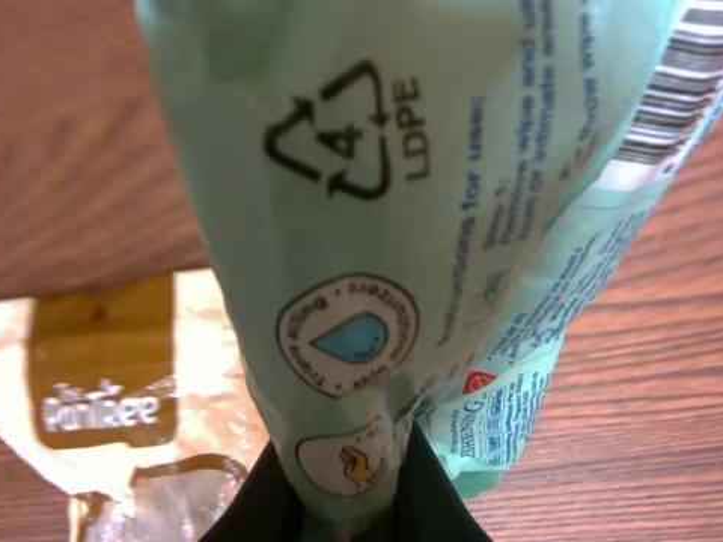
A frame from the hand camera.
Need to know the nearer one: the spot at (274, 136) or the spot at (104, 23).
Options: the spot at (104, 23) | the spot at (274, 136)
the spot at (274, 136)
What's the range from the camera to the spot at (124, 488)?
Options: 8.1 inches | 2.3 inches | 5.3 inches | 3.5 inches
8.1 inches
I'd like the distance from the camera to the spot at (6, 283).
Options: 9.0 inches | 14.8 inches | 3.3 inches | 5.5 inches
9.0 inches
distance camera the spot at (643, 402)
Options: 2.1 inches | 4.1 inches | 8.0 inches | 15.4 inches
8.0 inches
